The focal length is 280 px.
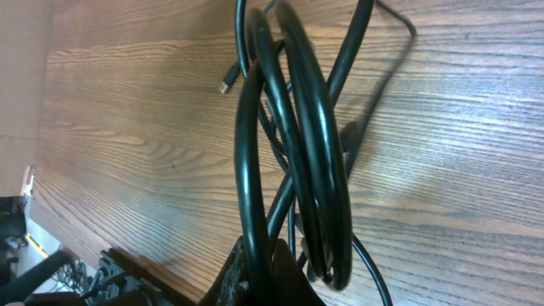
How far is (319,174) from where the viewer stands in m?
0.077

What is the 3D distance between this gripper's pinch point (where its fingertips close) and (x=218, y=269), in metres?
0.297

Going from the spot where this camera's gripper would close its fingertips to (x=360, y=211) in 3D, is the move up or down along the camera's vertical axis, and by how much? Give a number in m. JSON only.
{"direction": "down", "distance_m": 0.022}

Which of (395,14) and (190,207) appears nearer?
(395,14)

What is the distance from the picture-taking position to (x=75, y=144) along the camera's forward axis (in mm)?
598

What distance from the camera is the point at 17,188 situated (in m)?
0.721

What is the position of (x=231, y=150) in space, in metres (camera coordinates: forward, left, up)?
(0.355, 0.049, 0.001)

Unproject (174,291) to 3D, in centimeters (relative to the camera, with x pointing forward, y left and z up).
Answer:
(39.7, 13.8, -20.4)

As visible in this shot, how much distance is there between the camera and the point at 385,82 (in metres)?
0.257

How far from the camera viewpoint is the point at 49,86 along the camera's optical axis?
0.691 metres

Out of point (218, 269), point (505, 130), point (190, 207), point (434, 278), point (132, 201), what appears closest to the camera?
point (505, 130)

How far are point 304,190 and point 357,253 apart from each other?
0.694 feet

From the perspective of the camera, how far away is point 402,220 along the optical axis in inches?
9.63

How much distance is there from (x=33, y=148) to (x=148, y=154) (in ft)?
1.677

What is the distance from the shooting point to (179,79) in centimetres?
41.6

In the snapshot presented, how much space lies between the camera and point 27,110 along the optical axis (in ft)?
2.294

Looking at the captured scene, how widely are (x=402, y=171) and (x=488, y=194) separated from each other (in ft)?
0.208

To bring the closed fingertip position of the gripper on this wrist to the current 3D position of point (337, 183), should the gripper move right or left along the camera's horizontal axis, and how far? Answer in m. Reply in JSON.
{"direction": "right", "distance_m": 0.019}

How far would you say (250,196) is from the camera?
0.071 metres

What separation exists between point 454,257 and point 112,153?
0.534 metres

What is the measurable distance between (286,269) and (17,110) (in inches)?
35.12

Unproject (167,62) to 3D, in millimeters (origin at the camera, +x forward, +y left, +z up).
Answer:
(433, 160, 140)

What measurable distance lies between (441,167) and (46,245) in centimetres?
85.2

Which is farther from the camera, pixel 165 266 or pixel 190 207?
pixel 165 266

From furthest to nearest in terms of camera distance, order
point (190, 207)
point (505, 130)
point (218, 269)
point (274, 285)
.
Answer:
1. point (190, 207)
2. point (218, 269)
3. point (505, 130)
4. point (274, 285)

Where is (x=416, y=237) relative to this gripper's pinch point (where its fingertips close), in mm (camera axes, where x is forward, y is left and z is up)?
(143, -128, -40)

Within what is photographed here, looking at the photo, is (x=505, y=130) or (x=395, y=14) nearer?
(x=505, y=130)
